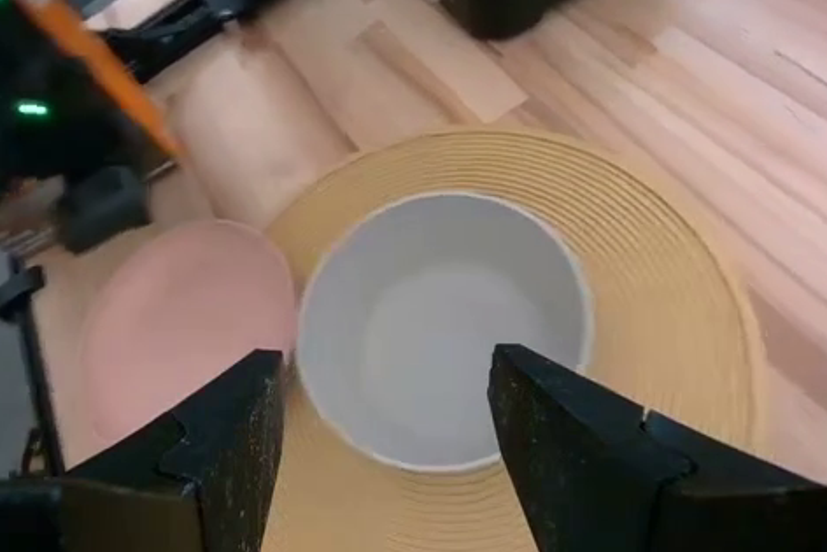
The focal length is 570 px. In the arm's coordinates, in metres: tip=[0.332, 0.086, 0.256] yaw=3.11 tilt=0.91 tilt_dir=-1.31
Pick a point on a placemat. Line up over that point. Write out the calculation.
Placemat: at (661, 297)
Where the gripper would land: (521, 501)
Error right in the image ≈ 0.100 m
Error up in the image ≈ 0.115 m
Image right, in the arm's axes = (cos(yaw), sin(yaw)) = (cos(3.11), sin(3.11)) = (-1.000, 0.032)
Image up, in the arm's axes = (-sin(yaw), cos(yaw)) = (-0.032, -1.000)
Move = error right × image right + error up × image up = 0.100 × (-1.000, 0.032) + 0.115 × (-0.032, -1.000) = (-0.104, -0.112) m
Target = tip + move = (0.332, 0.086) + (-0.104, -0.112) = (0.228, -0.026) m
Length of the move = √((-0.104)² + (-0.112)²) = 0.153 m
Lined up already (within 0.02 m)? 0.153 ≥ 0.02, so no
